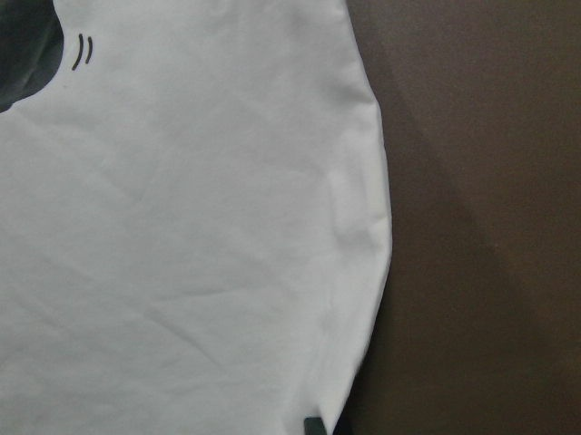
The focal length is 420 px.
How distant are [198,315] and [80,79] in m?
0.156

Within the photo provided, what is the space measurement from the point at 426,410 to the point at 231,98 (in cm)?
19.1

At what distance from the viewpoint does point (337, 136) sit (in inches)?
8.57

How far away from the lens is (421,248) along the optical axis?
0.688 ft

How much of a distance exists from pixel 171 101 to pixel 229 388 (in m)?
0.164

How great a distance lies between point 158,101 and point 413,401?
0.211m

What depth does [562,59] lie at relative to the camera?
196 mm

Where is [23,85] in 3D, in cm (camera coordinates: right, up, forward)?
(-16.5, 8.0, 25.6)

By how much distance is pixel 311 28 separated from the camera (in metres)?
0.220

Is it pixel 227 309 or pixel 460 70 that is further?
pixel 227 309

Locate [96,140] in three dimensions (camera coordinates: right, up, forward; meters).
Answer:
(-0.115, 0.045, 0.247)

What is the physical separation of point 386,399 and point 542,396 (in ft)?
0.239

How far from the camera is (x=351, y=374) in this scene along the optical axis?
21.1 centimetres

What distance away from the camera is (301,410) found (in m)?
0.219

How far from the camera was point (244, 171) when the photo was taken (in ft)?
0.750

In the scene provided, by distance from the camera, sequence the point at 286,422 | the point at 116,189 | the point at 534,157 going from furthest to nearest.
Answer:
the point at 116,189, the point at 286,422, the point at 534,157

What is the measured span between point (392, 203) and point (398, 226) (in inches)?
0.47

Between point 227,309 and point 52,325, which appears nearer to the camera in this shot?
point 227,309

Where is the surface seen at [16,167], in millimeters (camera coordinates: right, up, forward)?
(-169, 30, 257)

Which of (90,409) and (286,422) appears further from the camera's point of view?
(90,409)

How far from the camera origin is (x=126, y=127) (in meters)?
0.243

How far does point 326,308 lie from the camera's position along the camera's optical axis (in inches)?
8.62

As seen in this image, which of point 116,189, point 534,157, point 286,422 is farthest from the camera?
point 116,189
